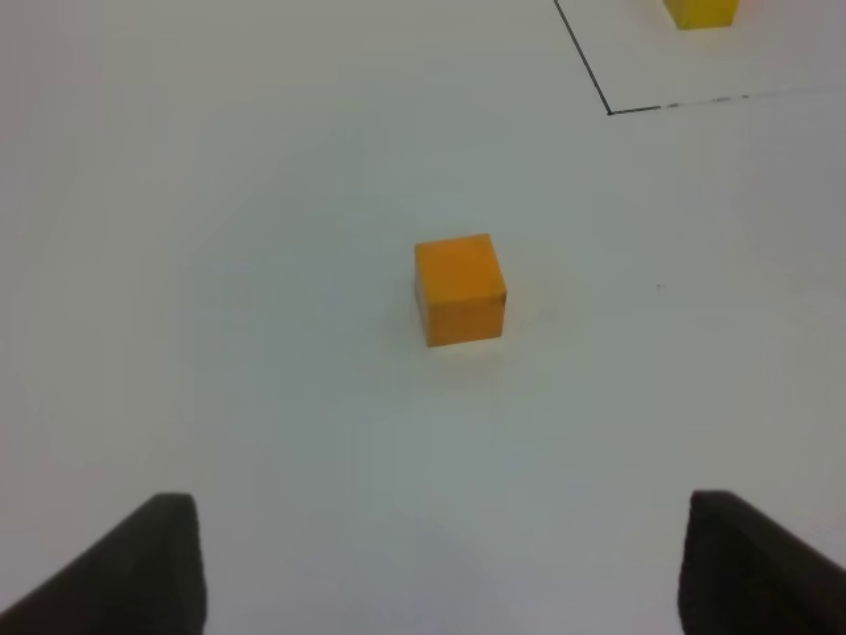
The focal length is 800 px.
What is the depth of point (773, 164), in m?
0.514
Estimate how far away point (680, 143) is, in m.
0.527
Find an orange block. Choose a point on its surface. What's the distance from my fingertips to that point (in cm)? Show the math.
Where the fingertips would meet: pixel (452, 518), depth ≈ 12.4 cm
Orange block: pixel (463, 291), depth ≈ 40.2 cm
Ahead = object depth - fingertip depth = 40.2 - 12.4 = 27.8 cm
Right of the fingertips ≈ 1.3 cm
Down from the fingertips ≈ -4.6 cm
Straight-line distance = √(ahead² + right² + down²) = √(27.8² + 1.3² + (-4.6)²) = 28.2 cm
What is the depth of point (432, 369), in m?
0.420
